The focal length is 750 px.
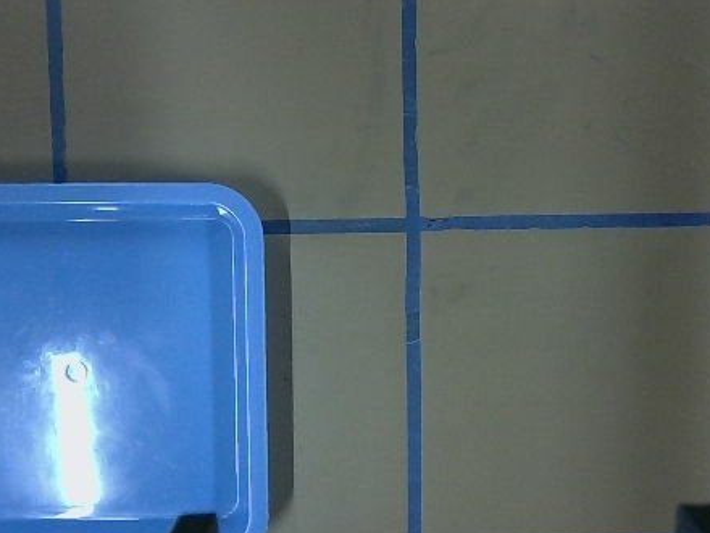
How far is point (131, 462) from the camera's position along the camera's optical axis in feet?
1.809

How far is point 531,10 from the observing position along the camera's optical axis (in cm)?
51.3

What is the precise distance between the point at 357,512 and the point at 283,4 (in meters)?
0.366

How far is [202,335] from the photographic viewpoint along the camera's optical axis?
21.27 inches

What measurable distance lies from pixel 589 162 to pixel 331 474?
11.46 inches

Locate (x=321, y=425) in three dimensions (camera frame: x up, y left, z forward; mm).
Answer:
(-115, 24, 547)

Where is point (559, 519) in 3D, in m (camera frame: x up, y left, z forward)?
(-0.187, -0.151, 0.553)

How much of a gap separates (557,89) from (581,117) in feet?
0.085

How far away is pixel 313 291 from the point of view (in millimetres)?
537

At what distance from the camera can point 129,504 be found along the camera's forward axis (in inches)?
21.86

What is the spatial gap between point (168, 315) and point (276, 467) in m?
0.135

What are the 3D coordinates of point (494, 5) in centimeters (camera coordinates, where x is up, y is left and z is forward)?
(18.0, -9.7, 51.3)

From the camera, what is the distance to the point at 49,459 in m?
0.552

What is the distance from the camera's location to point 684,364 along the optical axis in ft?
1.768

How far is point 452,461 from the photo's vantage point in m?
0.549

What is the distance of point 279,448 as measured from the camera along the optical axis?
1.801 feet

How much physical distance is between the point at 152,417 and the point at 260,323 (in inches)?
4.49

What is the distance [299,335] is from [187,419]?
0.330ft
